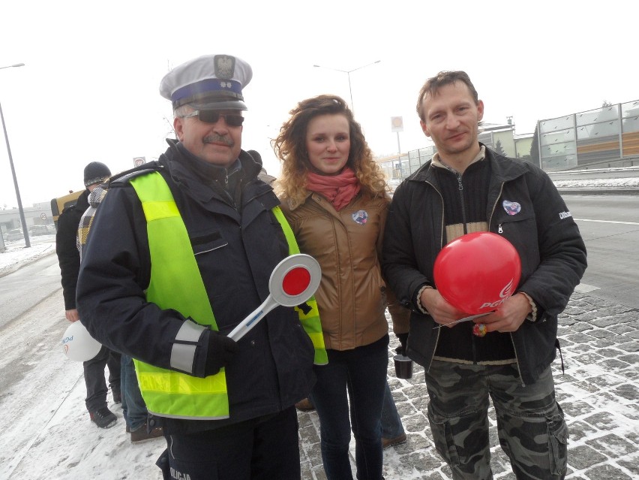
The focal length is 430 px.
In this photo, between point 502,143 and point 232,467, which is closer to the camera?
point 232,467

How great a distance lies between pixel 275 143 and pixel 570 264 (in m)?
1.64

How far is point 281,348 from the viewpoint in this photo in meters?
1.77

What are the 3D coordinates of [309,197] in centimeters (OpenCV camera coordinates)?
(-5, -23, 233)

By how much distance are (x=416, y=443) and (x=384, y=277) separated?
140 centimetres

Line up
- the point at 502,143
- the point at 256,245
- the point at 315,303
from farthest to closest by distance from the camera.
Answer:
the point at 502,143, the point at 315,303, the point at 256,245

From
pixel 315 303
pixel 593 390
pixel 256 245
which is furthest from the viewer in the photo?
pixel 593 390

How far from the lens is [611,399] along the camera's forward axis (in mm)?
3084

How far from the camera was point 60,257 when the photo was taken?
365cm

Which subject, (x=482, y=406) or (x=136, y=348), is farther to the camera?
(x=482, y=406)

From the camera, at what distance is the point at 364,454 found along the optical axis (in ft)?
7.84

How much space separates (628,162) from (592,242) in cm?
1167

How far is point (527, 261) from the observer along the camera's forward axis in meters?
1.89

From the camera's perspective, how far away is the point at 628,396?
3088mm

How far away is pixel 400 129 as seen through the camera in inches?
1412

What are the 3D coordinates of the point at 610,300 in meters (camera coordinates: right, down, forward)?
(3.50, 0.72, 5.23)

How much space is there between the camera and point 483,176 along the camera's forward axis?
6.76 ft

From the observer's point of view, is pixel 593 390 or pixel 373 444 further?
pixel 593 390

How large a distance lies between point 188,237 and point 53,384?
438 cm

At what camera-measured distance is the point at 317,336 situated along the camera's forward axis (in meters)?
2.09

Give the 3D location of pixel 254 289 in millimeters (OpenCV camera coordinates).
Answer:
(-258, 197, 1729)

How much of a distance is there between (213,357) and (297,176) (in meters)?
1.21

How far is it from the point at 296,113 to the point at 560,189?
58.7 ft
